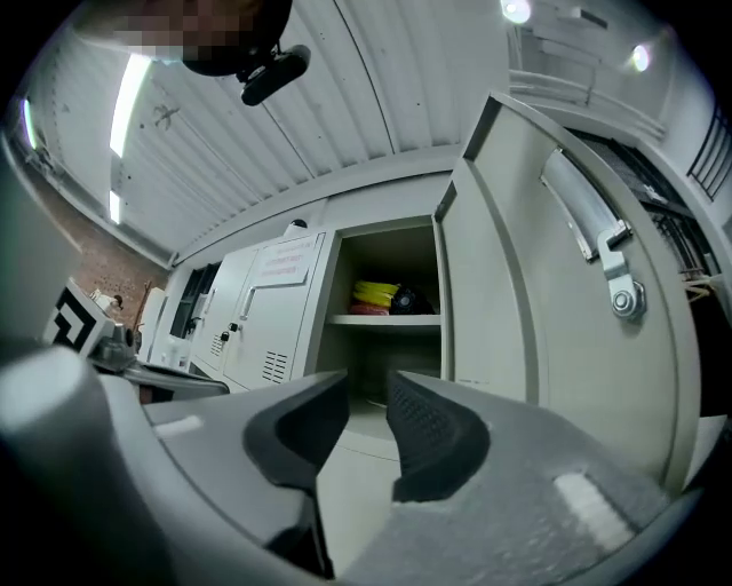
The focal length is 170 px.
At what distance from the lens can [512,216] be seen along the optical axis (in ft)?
0.434

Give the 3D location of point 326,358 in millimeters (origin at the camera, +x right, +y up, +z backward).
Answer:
(-95, -169, -384)

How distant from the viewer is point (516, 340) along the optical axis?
0.110 m

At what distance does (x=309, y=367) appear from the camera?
0.996 feet

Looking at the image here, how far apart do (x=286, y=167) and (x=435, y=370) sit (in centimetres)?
173.1

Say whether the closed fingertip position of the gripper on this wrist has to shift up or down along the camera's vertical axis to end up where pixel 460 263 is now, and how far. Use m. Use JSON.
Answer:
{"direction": "up", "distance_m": 0.089}

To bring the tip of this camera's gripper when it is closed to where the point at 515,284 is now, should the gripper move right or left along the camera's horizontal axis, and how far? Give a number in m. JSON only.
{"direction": "right", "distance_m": 0.136}

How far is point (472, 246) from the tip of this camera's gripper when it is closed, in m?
0.203

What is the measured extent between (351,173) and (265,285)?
1.154 metres

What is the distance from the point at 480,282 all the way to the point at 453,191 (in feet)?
0.605

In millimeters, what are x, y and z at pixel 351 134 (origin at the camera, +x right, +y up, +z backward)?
(-107, 1071, -974)

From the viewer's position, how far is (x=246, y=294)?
1.495ft

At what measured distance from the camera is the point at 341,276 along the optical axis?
0.480 meters

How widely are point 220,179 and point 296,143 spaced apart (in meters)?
0.947

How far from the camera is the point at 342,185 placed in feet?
3.949

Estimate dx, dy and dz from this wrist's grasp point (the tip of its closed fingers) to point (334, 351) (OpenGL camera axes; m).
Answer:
(-0.075, -0.111, -0.311)

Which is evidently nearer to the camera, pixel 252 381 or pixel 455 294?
pixel 455 294

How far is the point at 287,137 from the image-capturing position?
3.211 ft

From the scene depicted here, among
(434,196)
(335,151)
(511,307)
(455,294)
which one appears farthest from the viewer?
(335,151)

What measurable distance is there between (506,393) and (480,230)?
0.173m

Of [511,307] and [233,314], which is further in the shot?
[233,314]

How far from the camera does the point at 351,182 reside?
117.3 cm

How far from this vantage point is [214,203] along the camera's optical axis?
4.950 ft

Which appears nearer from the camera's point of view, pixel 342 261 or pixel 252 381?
pixel 252 381

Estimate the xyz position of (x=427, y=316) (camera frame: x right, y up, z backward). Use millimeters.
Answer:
(114, -56, -315)

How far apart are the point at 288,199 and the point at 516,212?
1672 mm

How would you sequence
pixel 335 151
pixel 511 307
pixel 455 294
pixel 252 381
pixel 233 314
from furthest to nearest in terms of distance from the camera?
pixel 335 151, pixel 233 314, pixel 252 381, pixel 455 294, pixel 511 307
